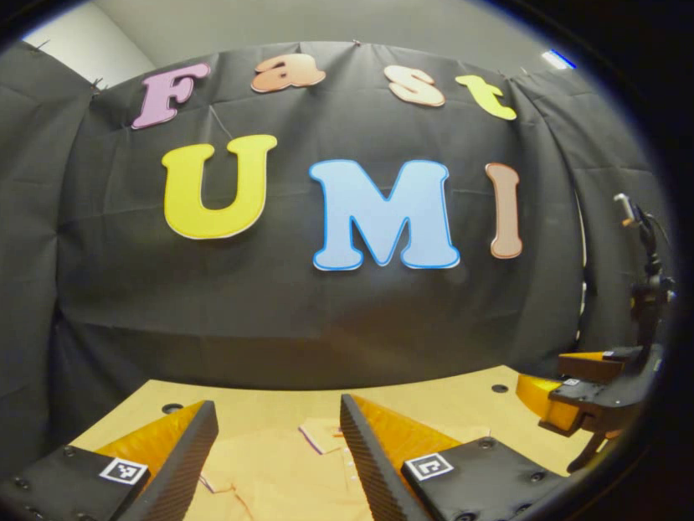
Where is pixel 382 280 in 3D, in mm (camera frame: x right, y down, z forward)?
(99, 59, 726)

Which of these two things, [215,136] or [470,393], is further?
[215,136]

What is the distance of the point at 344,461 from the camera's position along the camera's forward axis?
0.36 meters

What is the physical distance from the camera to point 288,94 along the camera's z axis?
75.7 cm

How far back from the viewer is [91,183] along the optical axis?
0.60 m

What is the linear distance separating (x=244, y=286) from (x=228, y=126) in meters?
0.60

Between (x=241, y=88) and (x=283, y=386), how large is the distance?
114.4 cm

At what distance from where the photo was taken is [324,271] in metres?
0.70

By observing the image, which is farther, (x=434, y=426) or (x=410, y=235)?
(x=410, y=235)

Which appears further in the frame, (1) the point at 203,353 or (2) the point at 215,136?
(2) the point at 215,136

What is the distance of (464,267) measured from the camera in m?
0.78

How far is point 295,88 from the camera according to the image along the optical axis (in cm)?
76.2

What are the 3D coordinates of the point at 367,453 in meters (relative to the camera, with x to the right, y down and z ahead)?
(0.016, 0.091, 0.086)

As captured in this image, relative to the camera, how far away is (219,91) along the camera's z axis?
2.366 ft

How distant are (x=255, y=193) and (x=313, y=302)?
38.2 cm

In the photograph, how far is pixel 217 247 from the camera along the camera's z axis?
0.66 m

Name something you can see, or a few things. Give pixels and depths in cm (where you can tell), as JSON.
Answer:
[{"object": "wooden table", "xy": [453, 402], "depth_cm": 57.7}, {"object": "dark stand", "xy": [645, 259]}, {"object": "pale orange short-sleeved shirt", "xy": [285, 493]}]

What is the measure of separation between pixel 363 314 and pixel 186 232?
0.56 m
